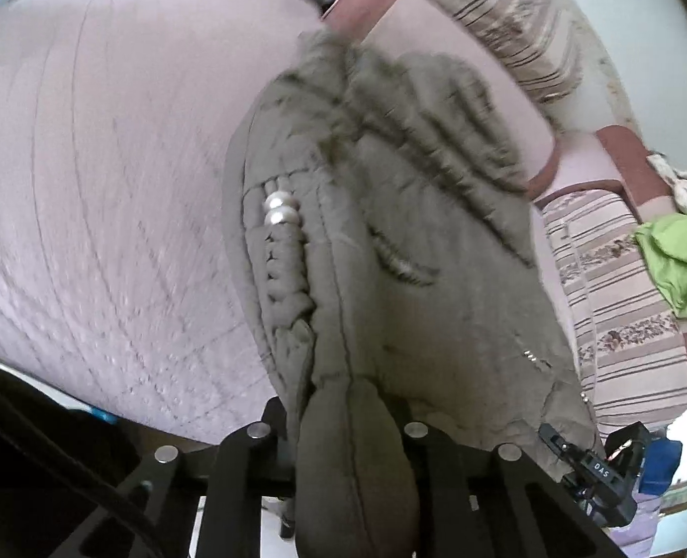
Operator: Determine whether the spot at pixel column 166, row 274 or the spot at pixel column 428, row 147 is closer to the camera.
Robot: the spot at pixel column 166, row 274
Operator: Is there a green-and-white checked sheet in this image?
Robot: no
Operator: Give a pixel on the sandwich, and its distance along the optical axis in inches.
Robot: not found
Operator: Locate the pale pink bed sheet and estimate the distance from the camera (inches).
Robot: column 91, row 183, 5.7 inches
